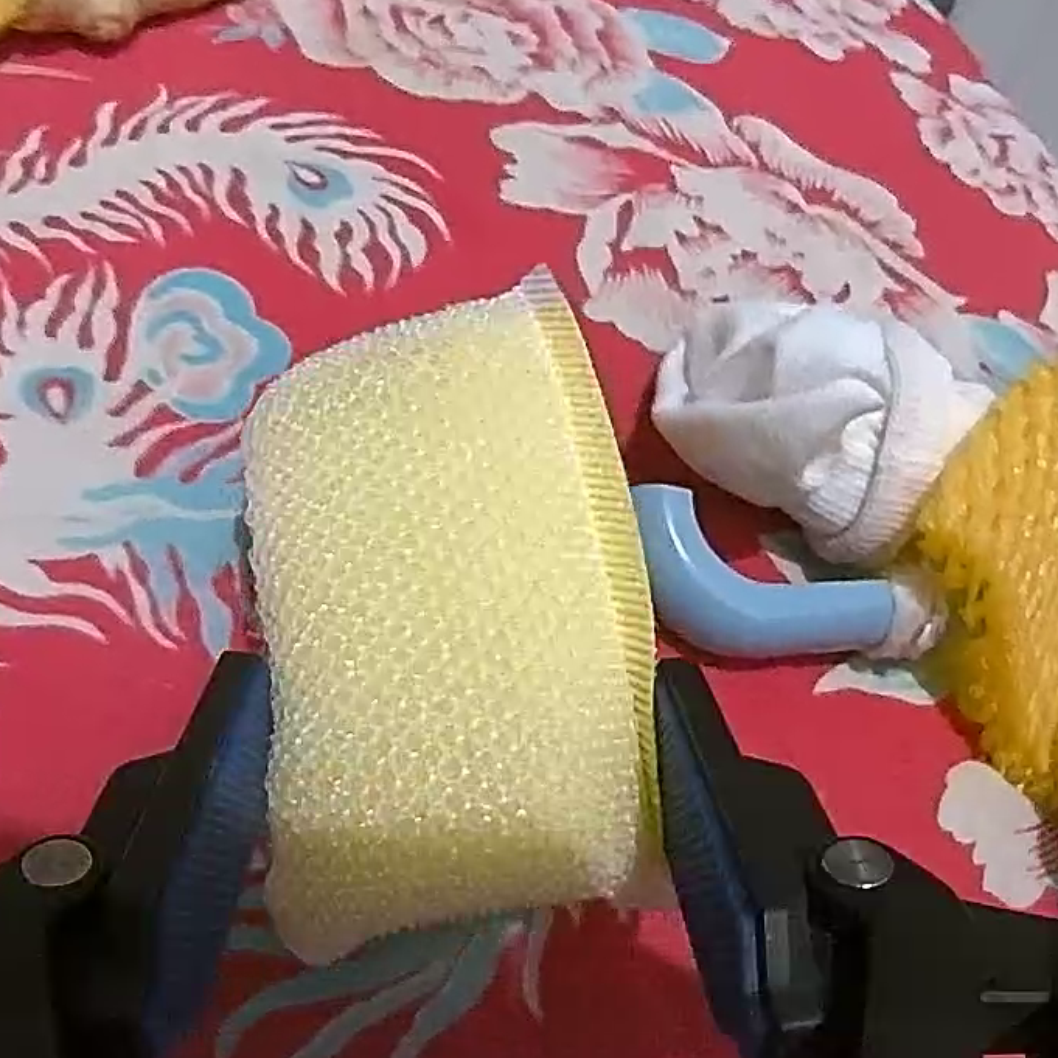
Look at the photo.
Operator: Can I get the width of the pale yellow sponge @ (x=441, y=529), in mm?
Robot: ~50 millimetres
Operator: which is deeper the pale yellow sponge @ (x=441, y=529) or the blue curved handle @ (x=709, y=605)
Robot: the blue curved handle
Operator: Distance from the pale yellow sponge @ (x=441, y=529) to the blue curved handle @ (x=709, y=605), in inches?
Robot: ~2.3 inches
